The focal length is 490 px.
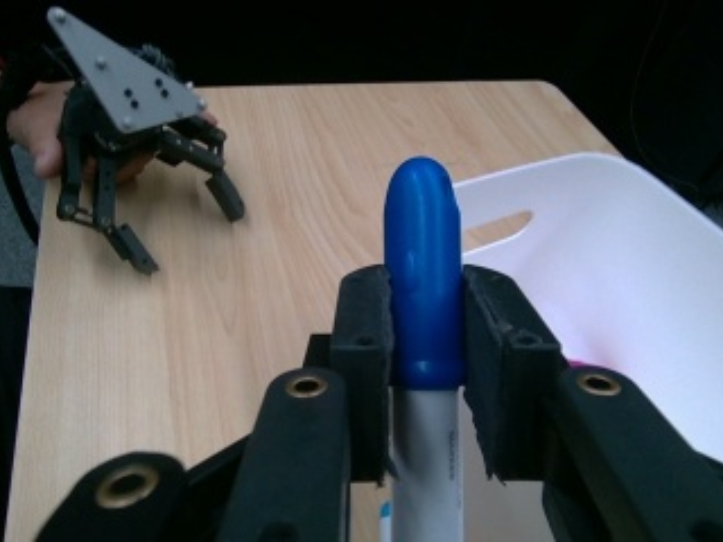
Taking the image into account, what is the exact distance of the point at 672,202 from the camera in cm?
27.7

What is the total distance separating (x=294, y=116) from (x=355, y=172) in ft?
0.35

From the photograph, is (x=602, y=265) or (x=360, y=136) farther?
(x=360, y=136)

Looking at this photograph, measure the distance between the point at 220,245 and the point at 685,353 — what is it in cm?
34.1

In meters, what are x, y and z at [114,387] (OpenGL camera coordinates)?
(-0.155, -0.073, -0.313)

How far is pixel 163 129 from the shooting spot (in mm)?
371

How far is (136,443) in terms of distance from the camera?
292 millimetres

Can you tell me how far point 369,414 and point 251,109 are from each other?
50.3 centimetres

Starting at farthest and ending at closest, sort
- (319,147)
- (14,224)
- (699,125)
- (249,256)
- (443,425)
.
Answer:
(699,125), (14,224), (319,147), (249,256), (443,425)

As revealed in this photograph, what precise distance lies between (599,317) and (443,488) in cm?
29.4

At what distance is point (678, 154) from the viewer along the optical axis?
1.50m

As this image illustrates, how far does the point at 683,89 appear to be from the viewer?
1.39 m

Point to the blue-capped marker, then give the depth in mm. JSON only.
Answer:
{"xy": [423, 272], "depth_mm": 102}

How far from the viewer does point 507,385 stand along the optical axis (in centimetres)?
7.5

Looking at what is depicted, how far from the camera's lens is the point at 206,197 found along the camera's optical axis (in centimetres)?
43.2

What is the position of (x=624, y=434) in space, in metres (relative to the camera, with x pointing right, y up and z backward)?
(0.033, -0.020, -0.059)

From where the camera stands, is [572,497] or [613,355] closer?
[572,497]

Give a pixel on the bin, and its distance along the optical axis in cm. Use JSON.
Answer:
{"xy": [685, 339], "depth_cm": 29.4}

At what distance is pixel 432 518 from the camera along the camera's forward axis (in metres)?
0.09
